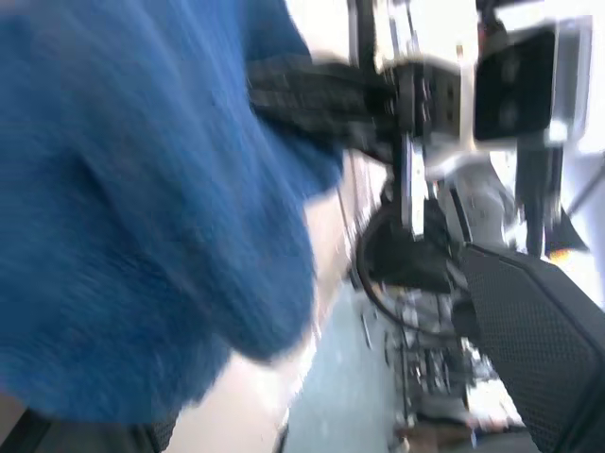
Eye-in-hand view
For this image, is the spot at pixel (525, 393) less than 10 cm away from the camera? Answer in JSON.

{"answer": true}

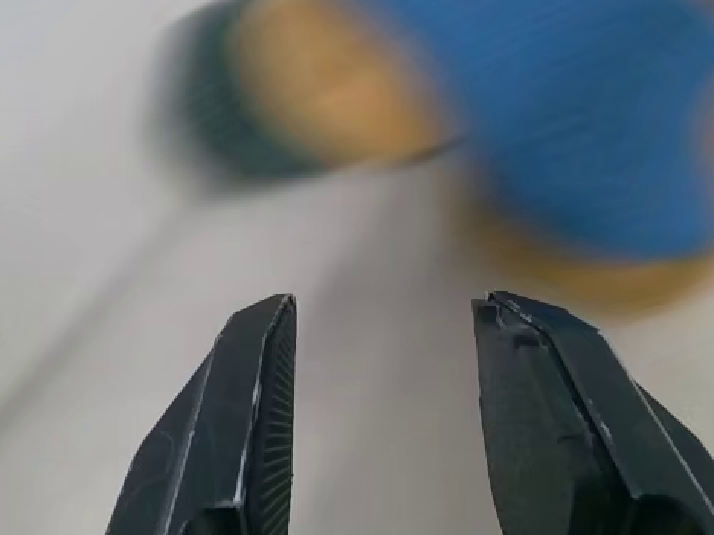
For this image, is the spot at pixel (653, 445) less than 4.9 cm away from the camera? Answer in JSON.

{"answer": false}

